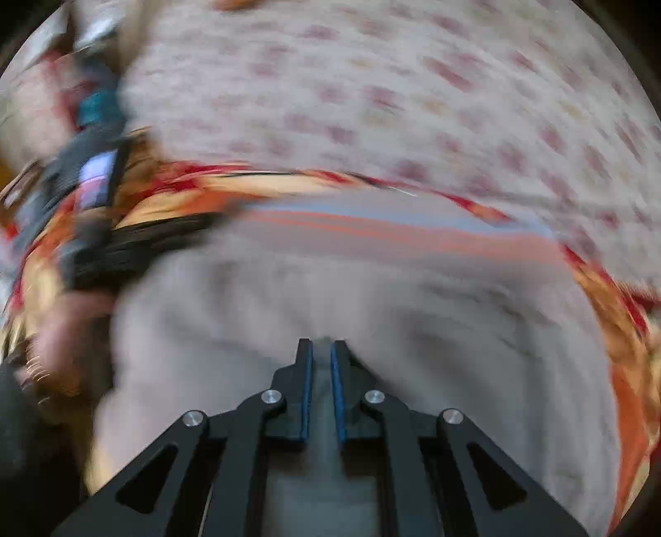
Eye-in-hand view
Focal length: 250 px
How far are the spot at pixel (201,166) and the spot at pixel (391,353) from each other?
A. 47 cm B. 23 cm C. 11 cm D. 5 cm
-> A
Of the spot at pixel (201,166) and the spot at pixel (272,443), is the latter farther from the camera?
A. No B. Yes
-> A
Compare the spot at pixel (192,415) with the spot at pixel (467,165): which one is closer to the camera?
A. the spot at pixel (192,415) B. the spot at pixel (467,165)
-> A
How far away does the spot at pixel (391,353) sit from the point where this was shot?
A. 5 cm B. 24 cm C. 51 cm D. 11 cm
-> D
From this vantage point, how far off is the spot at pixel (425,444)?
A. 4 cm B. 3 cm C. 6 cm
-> C
